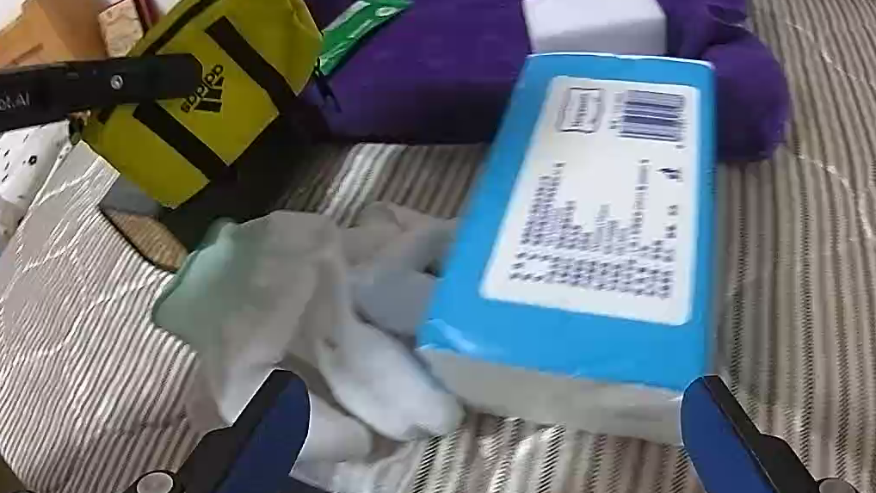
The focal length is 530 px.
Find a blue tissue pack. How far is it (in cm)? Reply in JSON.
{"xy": [571, 305], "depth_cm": 15.6}
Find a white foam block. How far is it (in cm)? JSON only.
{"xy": [619, 17], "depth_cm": 28.4}
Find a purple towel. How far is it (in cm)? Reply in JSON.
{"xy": [462, 64], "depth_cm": 34.3}
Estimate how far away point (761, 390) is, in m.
0.18
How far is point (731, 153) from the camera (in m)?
0.25
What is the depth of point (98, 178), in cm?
39.3
